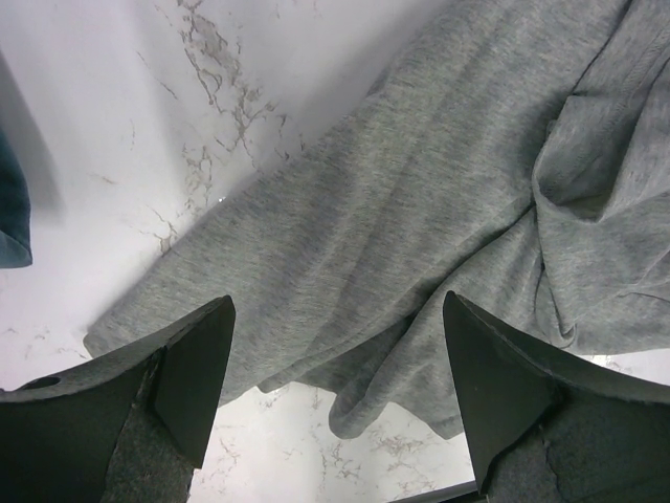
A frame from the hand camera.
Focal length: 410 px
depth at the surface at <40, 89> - 16.1 cm
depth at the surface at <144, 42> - 16.0 cm
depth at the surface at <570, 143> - 18.2 cm
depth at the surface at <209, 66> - 16.8 cm
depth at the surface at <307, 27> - 16.7 cm
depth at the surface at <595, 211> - 20.1 cm
